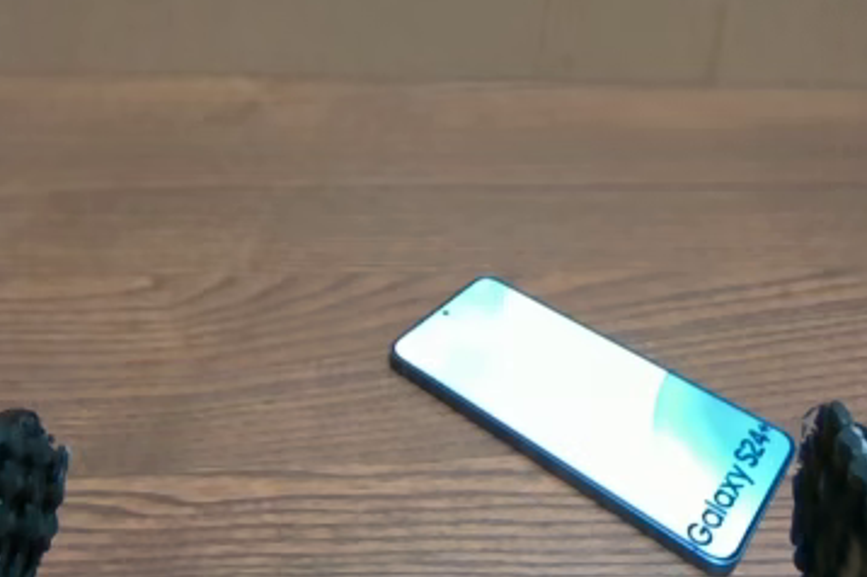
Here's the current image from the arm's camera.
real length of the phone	6.2 in
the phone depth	12.0 in
